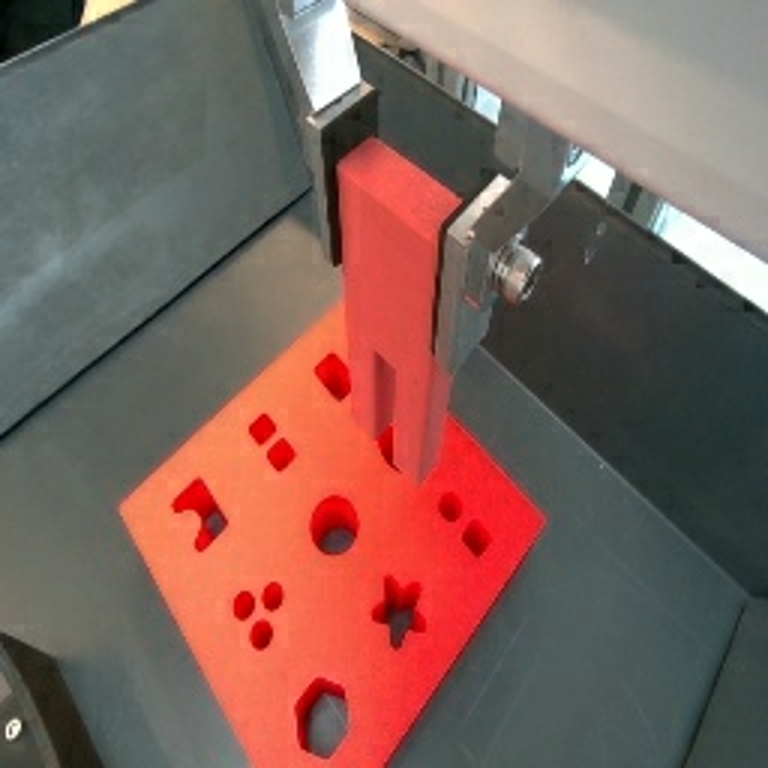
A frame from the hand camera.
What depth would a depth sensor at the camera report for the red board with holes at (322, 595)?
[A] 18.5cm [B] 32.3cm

B

